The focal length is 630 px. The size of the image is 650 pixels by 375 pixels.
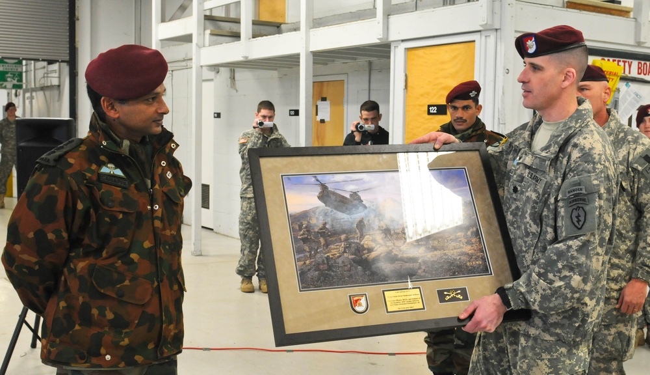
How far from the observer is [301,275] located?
5.99 ft

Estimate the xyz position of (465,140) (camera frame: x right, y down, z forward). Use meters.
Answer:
(0.78, -0.26, 3.50)

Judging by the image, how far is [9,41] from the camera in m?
11.2

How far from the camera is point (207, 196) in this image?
31.8ft

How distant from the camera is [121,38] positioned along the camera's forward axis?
1163 cm

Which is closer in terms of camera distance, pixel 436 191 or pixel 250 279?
pixel 436 191

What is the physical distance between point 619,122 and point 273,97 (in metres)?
5.95

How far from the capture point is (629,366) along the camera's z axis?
407cm

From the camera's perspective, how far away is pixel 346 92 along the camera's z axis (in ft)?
23.7

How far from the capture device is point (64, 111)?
12086 millimetres

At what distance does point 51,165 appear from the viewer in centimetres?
179

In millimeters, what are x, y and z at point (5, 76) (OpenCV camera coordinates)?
(-7110, -2466, 14055)

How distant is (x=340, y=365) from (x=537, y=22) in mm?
2722

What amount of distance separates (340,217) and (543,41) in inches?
31.6

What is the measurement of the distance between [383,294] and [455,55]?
3079 mm

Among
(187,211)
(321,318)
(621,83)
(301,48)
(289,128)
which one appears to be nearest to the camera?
(321,318)

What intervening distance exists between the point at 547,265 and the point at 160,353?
1.17m

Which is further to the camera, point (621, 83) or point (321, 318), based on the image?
point (621, 83)

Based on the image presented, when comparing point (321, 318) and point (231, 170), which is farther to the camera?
point (231, 170)

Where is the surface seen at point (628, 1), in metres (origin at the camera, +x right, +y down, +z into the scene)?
(2.66, -1.63, 5.55)

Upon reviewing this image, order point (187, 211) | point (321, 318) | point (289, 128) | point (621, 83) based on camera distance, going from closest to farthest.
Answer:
point (321, 318) < point (621, 83) < point (289, 128) < point (187, 211)

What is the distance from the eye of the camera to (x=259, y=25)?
719 centimetres

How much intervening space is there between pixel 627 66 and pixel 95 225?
4408 millimetres
